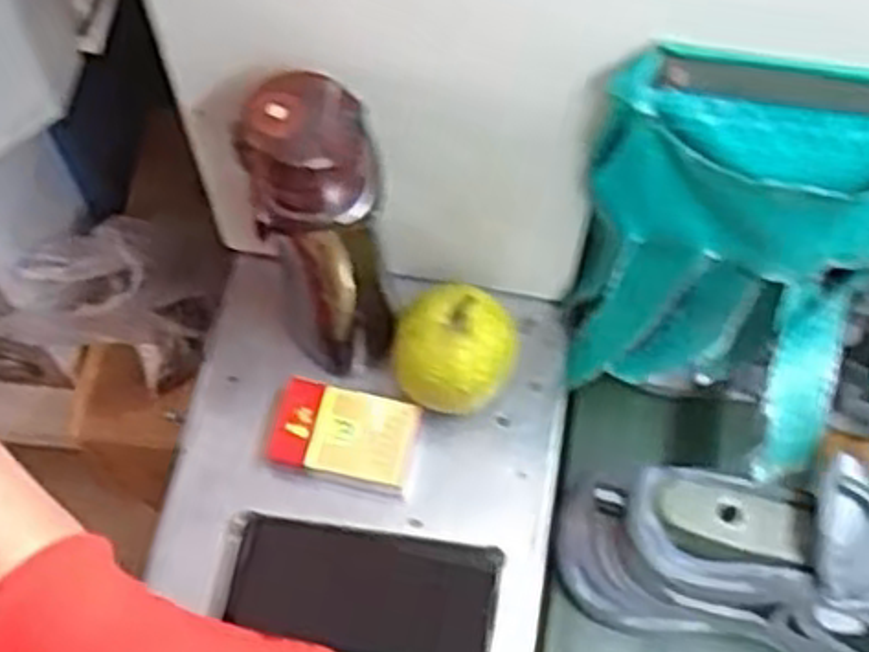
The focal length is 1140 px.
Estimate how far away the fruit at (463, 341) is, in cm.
72.8
